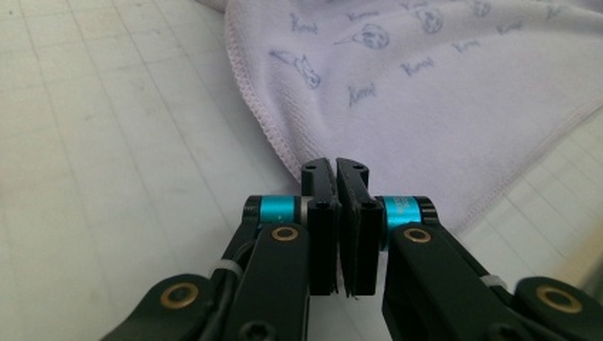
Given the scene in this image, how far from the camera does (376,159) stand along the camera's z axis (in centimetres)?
12.9

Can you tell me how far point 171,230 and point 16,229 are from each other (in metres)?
0.04

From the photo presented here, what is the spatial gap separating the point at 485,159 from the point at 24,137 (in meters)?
0.20

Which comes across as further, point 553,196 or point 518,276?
point 553,196

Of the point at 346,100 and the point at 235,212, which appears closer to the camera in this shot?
the point at 235,212

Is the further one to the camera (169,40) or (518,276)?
(169,40)

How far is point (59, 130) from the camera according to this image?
0.12 metres

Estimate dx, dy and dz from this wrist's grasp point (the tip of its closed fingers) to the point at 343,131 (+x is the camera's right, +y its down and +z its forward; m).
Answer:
(0.008, -0.024, 0.018)

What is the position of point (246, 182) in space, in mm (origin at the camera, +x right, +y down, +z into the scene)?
(-22, 5, 121)

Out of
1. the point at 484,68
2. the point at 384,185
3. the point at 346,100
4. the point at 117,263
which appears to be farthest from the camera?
the point at 484,68

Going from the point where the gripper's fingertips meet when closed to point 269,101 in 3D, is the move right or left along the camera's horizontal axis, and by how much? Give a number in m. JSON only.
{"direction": "left", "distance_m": 0.023}

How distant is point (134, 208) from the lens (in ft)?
0.35

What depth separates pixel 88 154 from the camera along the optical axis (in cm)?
11.4

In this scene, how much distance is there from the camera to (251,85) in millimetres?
124

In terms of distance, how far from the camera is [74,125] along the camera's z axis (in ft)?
0.39

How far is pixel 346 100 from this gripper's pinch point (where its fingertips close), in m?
0.05

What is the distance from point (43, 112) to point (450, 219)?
0.535 feet

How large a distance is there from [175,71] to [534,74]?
0.22 meters

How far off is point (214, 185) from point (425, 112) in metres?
0.12

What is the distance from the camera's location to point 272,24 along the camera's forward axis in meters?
0.15

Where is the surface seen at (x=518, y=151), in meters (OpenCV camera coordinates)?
(0.116, -0.010, 0.164)

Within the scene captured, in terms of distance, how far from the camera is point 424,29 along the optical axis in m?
0.19

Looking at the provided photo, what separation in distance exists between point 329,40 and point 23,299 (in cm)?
16.4

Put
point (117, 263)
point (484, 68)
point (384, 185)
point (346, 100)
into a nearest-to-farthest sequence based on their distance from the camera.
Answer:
1. point (117, 263)
2. point (384, 185)
3. point (346, 100)
4. point (484, 68)

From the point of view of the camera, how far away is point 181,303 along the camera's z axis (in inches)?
2.09

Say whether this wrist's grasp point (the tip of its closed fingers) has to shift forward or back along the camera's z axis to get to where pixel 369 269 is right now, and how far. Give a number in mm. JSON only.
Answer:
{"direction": "back", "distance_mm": 35}

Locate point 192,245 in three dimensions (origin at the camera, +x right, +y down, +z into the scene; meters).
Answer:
(-0.037, 0.025, 0.104)
